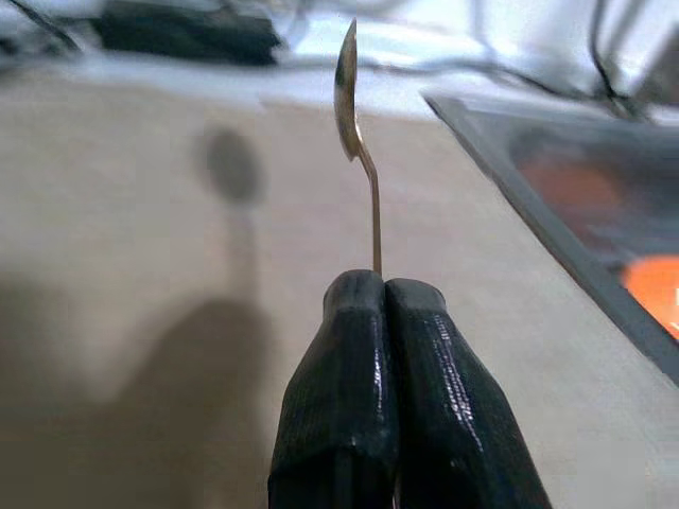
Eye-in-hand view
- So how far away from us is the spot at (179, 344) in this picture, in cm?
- Roughly 14.2 centimetres from the viewpoint.
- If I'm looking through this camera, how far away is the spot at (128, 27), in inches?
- I'd say 12.1 inches.
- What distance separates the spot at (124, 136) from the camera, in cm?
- About 23.4 centimetres.
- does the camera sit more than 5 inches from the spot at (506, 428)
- Nope.
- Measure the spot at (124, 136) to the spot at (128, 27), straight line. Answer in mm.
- 128 millimetres or so.
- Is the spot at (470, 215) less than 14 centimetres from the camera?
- Nope.
